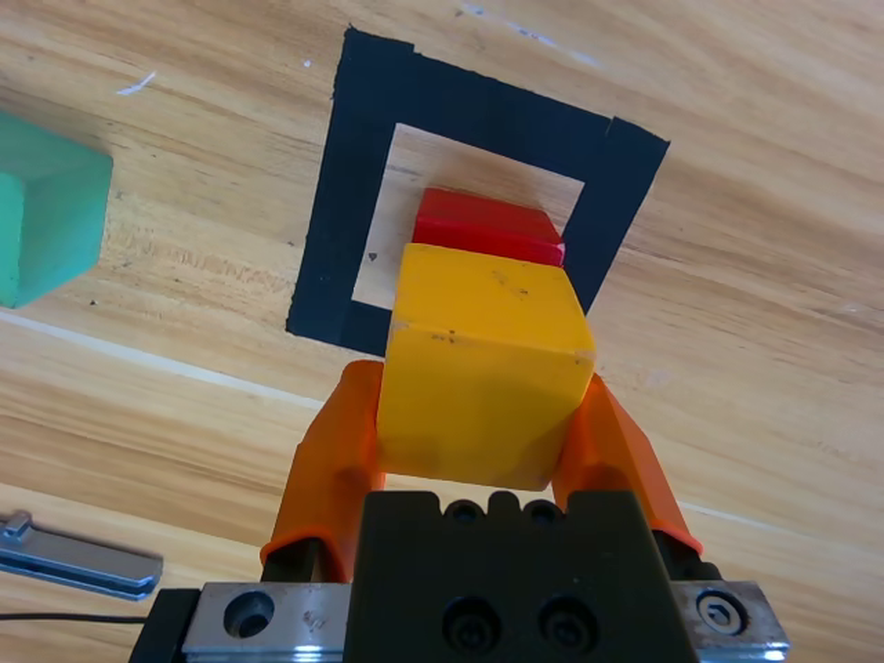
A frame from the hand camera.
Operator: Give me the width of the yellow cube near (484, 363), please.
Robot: Around 4.1 centimeters
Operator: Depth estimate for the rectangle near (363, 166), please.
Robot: Around 17.3 centimeters
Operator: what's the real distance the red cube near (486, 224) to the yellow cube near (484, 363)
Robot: Around 5.4 centimeters
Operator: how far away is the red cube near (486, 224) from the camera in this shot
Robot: Around 14.7 centimeters
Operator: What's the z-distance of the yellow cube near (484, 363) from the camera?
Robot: Around 10.7 centimeters
